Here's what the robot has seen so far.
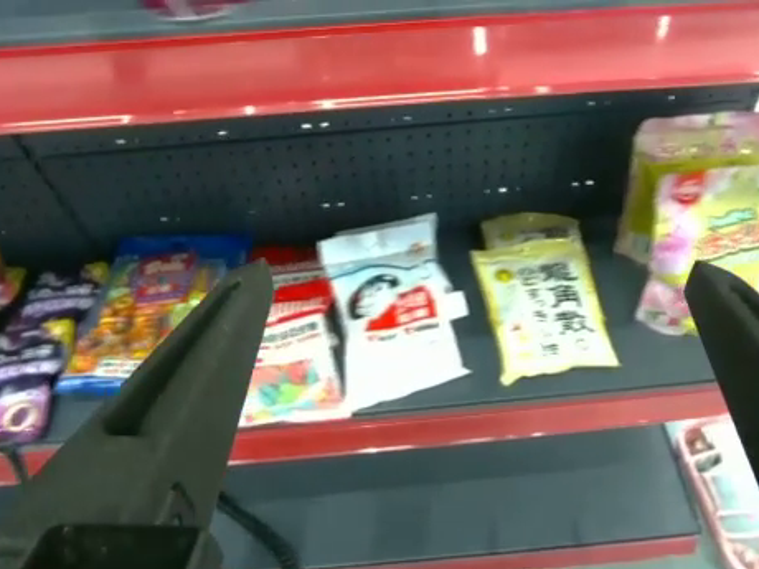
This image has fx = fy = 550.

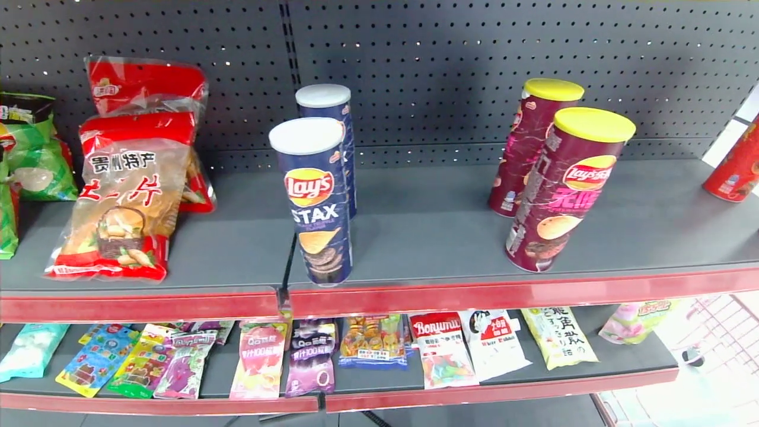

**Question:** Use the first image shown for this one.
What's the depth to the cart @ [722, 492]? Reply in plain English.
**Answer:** Its depth is about 0.958 m.

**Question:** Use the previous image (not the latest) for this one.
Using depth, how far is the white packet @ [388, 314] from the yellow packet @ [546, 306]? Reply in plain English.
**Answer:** The distance is about 0.188 m.

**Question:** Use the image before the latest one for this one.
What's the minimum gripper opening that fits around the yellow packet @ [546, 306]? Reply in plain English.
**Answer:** Around 0.134 m, I'd say.

